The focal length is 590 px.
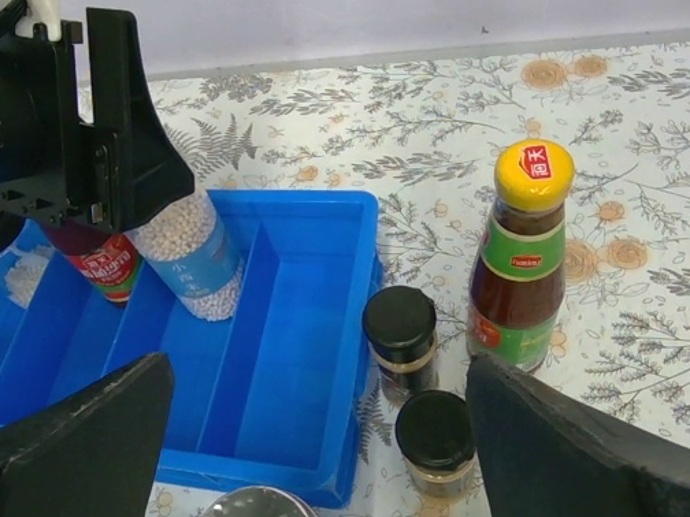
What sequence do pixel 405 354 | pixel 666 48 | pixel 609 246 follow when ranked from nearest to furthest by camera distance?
pixel 405 354
pixel 609 246
pixel 666 48

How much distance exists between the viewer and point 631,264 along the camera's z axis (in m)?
0.440

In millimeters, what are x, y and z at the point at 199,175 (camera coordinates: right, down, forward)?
(-139, -78, 563)

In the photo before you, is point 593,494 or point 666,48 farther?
point 666,48

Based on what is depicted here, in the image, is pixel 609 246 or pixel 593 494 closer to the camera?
pixel 593 494

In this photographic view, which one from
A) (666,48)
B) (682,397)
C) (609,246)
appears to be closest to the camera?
(682,397)

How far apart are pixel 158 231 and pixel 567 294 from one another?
0.289 metres

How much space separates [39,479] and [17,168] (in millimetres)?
214

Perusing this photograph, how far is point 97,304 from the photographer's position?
0.492 metres

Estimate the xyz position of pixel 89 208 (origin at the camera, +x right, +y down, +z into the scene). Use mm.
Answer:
(-123, -24, 280)

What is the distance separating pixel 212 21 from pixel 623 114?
407 millimetres

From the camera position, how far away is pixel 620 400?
0.387m

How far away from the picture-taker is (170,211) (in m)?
0.350

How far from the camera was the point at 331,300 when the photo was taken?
0.459 meters

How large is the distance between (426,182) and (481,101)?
10.4 cm

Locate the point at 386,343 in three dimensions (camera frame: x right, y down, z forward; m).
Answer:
(0.022, 0.047, 0.322)

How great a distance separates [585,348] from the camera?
1.348 feet

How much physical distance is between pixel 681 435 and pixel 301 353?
254 mm

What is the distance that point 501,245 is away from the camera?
0.293 m

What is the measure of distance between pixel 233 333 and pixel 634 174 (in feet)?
1.110

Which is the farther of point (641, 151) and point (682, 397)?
point (641, 151)

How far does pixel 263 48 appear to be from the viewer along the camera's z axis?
64.6 cm

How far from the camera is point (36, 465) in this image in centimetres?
7.8
